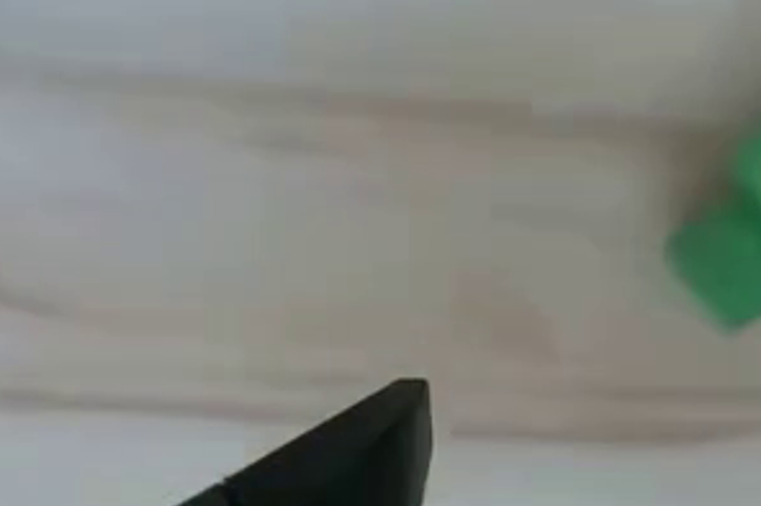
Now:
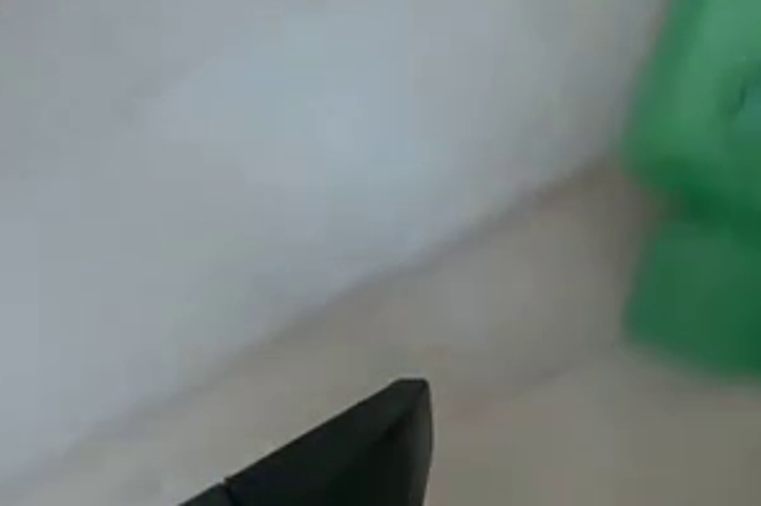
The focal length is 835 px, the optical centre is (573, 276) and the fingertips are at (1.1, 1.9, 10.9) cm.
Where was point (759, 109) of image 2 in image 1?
out of view
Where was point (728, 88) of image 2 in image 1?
out of view
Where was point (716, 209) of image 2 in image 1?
[758, 223]
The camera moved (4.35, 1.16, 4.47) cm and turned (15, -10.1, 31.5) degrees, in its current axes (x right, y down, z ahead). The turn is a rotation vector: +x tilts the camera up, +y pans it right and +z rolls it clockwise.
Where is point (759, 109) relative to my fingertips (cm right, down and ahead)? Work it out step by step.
In image 1: out of view, so can't triangulate
Depth by eye ~ 9.4 cm
Right of the camera = (x - centre x) * depth / focal length = (759 - 573) * 9.4 / 835 = 2.1 cm
Down from the camera = (y - centre y) * depth / focal length = (109 - 276) * 9.4 / 835 = -1.9 cm
Offset = (right, down, depth) - fingertips = (2.1, -1.9, 9.4) - (1.1, 1.9, 10.9) = (1.0, -3.8, -1.5) cm
Between the fingers? no
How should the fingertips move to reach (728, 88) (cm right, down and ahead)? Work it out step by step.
In image 1: out of view, so can't triangulate
Depth by eye ~ 9.4 cm
Right of the camera = (x - centre x) * depth / focal length = (728 - 573) * 9.4 / 835 = 1.7 cm
Down from the camera = (y - centre y) * depth / focal length = (88 - 276) * 9.4 / 835 = -2.1 cm
Offset = (right, down, depth) - fingertips = (1.7, -2.1, 9.4) - (1.1, 1.9, 10.9) = (0.6, -4.0, -1.5) cm
Between the fingers? no
